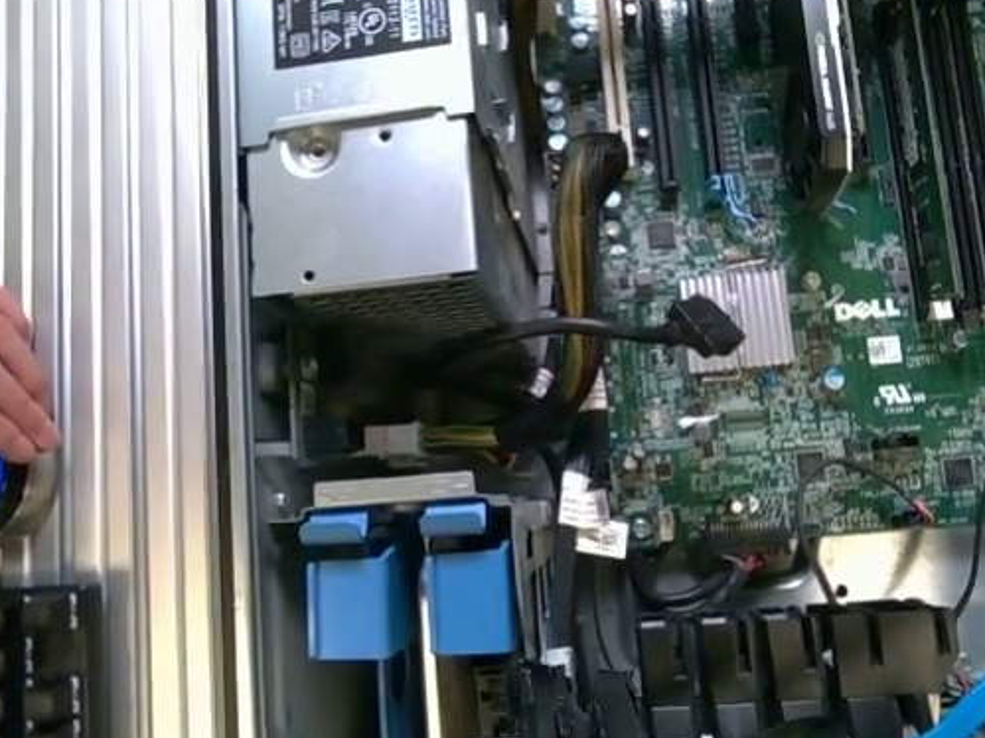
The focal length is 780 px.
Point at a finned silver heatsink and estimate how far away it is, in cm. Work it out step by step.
Pixel: (749, 289)
Edges: (731, 267), (744, 369)
Apparent size = √((744 − 731)² + (369 − 267)²) = 103 px
True size ≈ 4.4 cm
Depth = focal length × true size / apparent size = 780 × 4.4 / 103 = 33.3 cm
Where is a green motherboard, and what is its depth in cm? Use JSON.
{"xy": [895, 387], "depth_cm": 32.3}
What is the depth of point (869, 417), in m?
0.323
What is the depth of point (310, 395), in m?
0.235
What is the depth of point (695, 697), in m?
0.250
